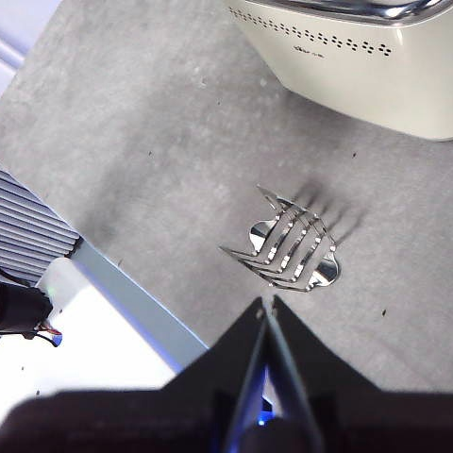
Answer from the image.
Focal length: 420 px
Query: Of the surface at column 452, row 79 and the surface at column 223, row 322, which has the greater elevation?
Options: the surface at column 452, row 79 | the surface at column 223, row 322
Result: the surface at column 452, row 79
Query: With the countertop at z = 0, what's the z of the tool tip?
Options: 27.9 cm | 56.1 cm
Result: 27.9 cm
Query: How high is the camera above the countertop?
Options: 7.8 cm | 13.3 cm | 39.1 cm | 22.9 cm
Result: 39.1 cm
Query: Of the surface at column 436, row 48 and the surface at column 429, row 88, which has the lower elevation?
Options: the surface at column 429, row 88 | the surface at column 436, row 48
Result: the surface at column 429, row 88
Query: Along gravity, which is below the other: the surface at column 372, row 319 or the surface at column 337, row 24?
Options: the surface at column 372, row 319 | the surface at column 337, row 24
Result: the surface at column 372, row 319
